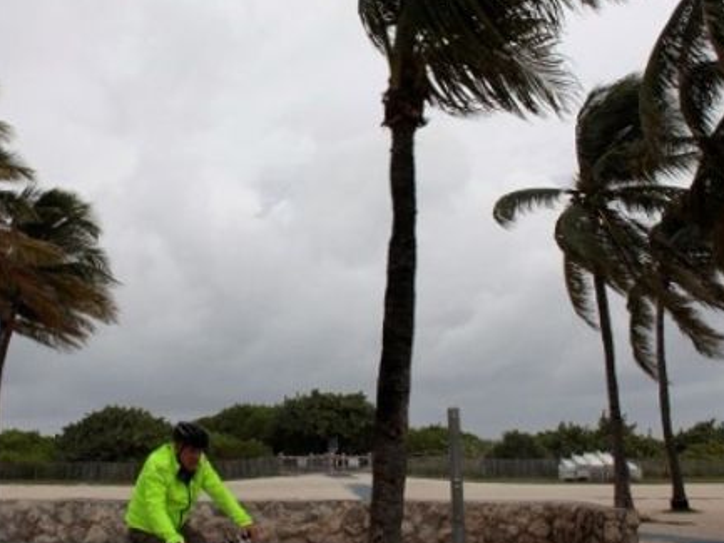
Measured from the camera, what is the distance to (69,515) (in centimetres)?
1587

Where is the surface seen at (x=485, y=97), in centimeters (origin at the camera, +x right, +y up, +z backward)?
(88, 126, -789)

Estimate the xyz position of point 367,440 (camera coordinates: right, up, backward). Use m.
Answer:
(0.22, -10.94, -71.02)

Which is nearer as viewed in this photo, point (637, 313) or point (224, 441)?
point (637, 313)

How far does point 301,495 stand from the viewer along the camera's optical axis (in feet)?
102

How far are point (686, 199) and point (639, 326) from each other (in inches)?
251

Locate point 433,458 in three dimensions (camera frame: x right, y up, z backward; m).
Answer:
(3.52, -9.41, -55.50)

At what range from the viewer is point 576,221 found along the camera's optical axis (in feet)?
68.1

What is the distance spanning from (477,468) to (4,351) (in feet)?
104

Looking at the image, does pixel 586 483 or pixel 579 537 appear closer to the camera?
pixel 579 537

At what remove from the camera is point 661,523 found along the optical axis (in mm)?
21784

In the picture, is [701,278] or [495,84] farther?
[701,278]

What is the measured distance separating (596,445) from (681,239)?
32.3 m

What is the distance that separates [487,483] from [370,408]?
83.5 feet

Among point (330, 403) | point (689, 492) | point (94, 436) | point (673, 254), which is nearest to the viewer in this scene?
point (673, 254)

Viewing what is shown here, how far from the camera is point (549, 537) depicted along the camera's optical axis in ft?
54.7

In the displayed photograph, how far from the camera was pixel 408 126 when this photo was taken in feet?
24.6

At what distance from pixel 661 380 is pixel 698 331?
172 cm

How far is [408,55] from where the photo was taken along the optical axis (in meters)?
7.43

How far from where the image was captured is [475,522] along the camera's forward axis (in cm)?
1674

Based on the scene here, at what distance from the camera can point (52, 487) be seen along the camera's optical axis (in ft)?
135

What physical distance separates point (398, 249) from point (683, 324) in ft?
58.6

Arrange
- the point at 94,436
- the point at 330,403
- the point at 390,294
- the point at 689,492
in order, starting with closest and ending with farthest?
1. the point at 390,294
2. the point at 689,492
3. the point at 94,436
4. the point at 330,403
